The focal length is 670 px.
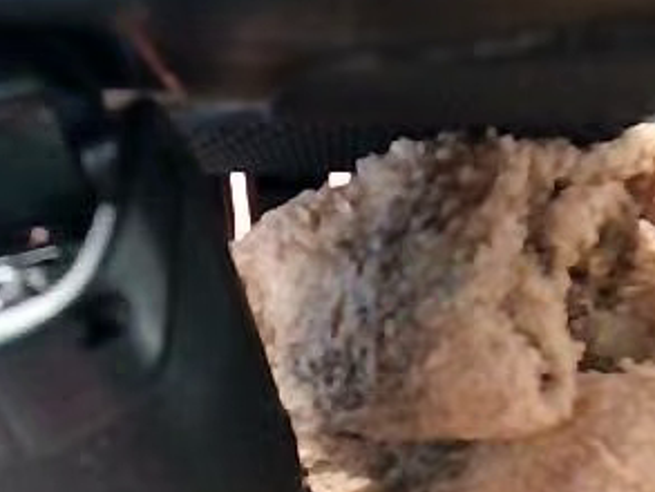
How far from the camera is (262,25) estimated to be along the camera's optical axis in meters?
0.053

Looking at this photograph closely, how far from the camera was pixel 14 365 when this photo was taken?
0.167ft

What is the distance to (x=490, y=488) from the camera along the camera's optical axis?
7.3 cm

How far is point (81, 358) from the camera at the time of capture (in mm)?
52

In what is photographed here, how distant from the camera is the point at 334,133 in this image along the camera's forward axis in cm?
7.0

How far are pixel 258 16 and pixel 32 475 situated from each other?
0.042 m

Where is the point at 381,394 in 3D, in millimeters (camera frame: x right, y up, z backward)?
(6, -16, -71)

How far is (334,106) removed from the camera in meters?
0.062

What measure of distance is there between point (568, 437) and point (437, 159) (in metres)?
0.035

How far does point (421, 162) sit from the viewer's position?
7.0 centimetres

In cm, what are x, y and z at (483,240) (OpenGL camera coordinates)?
(1.5, 0.0, -6.6)

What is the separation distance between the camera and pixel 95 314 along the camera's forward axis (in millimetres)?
53

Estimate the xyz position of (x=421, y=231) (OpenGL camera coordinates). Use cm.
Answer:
(0.9, 0.1, -6.9)

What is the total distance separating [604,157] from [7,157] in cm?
5.6

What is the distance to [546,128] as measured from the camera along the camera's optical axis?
0.221ft

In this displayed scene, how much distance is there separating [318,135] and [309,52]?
16 mm
